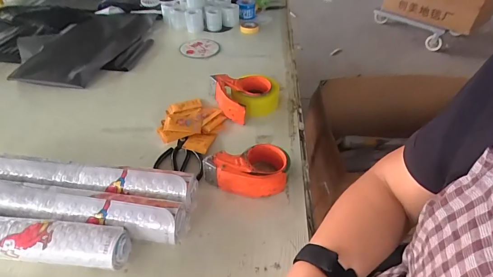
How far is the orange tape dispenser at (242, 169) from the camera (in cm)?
61.2
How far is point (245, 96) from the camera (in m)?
0.770
